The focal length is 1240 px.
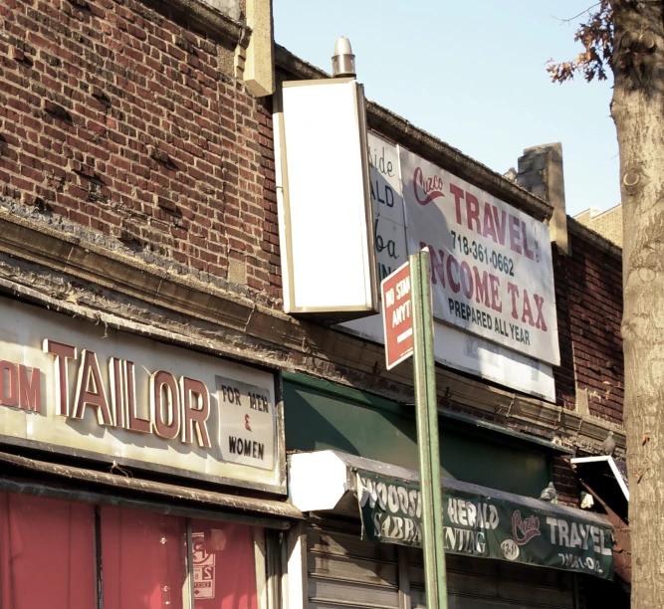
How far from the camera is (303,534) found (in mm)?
9891

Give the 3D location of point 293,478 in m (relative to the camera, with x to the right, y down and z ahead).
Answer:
(-0.31, 1.38, 9.82)

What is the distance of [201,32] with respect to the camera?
1049 cm

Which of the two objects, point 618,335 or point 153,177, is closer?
point 153,177

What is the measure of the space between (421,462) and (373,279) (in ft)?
17.1

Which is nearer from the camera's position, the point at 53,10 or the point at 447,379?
the point at 53,10

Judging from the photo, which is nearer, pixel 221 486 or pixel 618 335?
pixel 221 486

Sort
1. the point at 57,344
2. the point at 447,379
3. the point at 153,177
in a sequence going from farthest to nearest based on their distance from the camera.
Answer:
the point at 447,379
the point at 153,177
the point at 57,344

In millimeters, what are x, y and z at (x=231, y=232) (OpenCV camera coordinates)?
(-834, -598, 10250)

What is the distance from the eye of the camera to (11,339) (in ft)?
24.9

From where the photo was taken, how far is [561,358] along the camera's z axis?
14.8m

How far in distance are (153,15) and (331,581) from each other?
15.9 feet

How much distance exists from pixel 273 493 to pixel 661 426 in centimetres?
306

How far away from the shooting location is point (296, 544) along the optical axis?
32.3 feet

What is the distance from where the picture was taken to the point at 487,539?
448 inches

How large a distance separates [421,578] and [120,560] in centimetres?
385

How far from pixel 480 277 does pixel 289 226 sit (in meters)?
3.34

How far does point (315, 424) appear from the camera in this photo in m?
10.5

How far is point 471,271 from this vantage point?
13242mm

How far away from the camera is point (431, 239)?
41.3 feet

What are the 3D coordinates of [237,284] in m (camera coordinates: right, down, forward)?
(-0.78, -0.17, 10.16)

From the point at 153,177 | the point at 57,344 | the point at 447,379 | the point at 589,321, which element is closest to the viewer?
the point at 57,344

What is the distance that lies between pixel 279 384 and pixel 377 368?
1899 millimetres
